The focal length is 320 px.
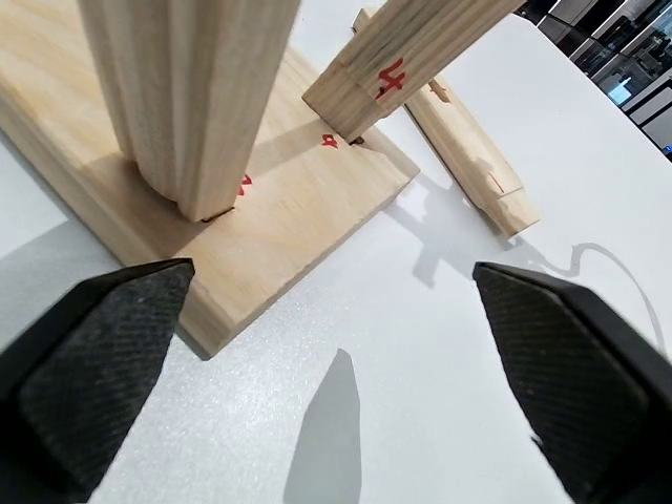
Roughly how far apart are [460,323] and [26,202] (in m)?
0.198

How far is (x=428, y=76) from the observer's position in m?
0.160

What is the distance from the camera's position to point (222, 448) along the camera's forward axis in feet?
0.332

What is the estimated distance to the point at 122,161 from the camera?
0.112 metres

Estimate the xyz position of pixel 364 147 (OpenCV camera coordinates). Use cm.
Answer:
(1.8, -6.9, 19.1)

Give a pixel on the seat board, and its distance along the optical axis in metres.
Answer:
[282, 209], 0.136 metres

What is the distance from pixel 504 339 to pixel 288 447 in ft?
0.259

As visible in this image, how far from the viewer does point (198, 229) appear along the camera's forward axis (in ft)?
0.372

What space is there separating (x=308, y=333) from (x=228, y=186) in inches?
2.60

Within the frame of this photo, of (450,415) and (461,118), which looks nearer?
(450,415)

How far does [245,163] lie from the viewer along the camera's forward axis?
0.332 ft

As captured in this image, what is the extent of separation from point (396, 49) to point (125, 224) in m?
0.136

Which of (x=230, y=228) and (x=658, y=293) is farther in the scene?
(x=658, y=293)

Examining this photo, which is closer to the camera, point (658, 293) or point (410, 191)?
point (410, 191)

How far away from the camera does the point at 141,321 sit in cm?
7.2

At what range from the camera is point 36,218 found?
110 millimetres

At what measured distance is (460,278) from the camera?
0.645ft

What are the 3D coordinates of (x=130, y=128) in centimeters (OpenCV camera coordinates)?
(-5.9, -3.9, 9.3)
